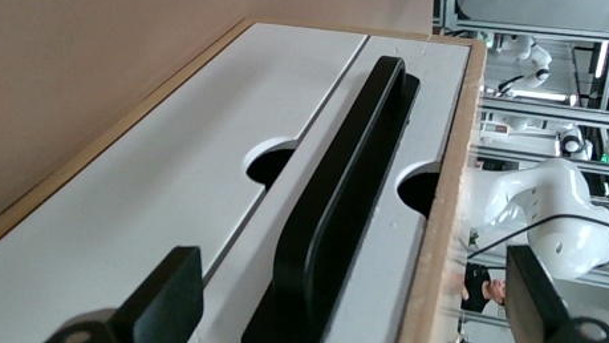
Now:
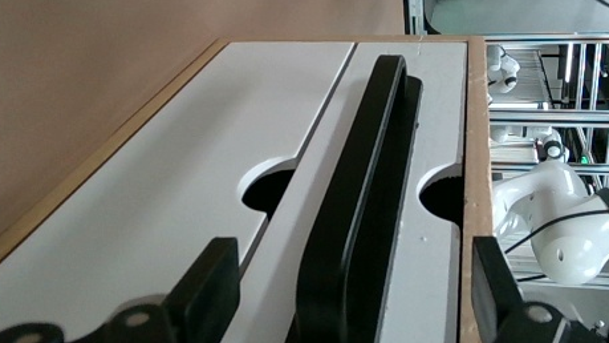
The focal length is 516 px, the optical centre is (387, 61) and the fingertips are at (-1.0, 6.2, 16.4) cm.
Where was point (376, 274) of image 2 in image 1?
[346, 250]
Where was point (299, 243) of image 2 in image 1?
[285, 215]
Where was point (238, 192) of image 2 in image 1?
[243, 165]
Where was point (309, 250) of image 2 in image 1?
[290, 224]
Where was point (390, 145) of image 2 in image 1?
[380, 138]
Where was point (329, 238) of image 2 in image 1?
[307, 216]
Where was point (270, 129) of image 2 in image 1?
[278, 110]
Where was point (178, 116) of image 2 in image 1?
[200, 89]
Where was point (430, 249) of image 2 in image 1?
[397, 234]
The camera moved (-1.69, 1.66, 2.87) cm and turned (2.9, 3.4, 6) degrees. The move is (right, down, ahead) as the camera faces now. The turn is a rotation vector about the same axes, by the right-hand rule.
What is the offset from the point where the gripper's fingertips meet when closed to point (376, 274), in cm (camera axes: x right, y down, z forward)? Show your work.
Match in image 1: (346, 250)
Lens distortion: small
Corrected for the turn = (346, 250) rotated by (-2.9, -3.4, -6) degrees = (336, 286)
Parallax in x = 336 - 376 = -40 px
Pixels from centre = 336 - 387 = -51 px
Depth = (focal length * move right - pixels from centre * move ahead) / parallax = (516 * (-1.69) - (-51) * 2.87) / (-40) = (-872.04 - (-146.37)) / (-40) = -725.67 / (-40) = 18.1 cm
Right of the camera = (x - centre x) * depth / focal length = (376 - 387) * 18.1 / 516 = -0.4 cm
Down from the camera = (y - centre y) * depth / focal length = (274 - 61) * 18.1 / 516 = 7.5 cm
From the fingertips = (right, down, depth) - fingertips = (-0.4, 7.5, 18.1) - (-1.0, 6.2, 16.4) = (0.6, 1.3, 1.7) cm
If I closed now, would that point be between the fingertips? no
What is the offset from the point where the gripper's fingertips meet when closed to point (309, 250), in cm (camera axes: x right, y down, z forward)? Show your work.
Match in image 1: (290, 224)
Lens distortion: small
Corrected for the turn = (290, 224) rotated by (-2.9, -3.4, -6) degrees = (275, 267)
Parallax in x = 275 - 309 = -34 px
Pixels from centre = 275 - 387 = -112 px
Depth = (focal length * move right - pixels from centre * move ahead) / parallax = (516 * (-1.69) - (-112) * 2.87) / (-34) = (-872.04 - (-321.44)) / (-34) = -550.6 / (-34) = 16.2 cm
Right of the camera = (x - centre x) * depth / focal length = (309 - 387) * 16.2 / 516 = -2.4 cm
Down from the camera = (y - centre y) * depth / focal length = (250 - 61) * 16.2 / 516 = 5.9 cm
From the fingertips = (right, down, depth) - fingertips = (-2.4, 5.9, 16.2) - (-1.0, 6.2, 16.4) = (-1.4, -0.3, -0.2) cm
If I closed now, would that point be between the fingertips? yes
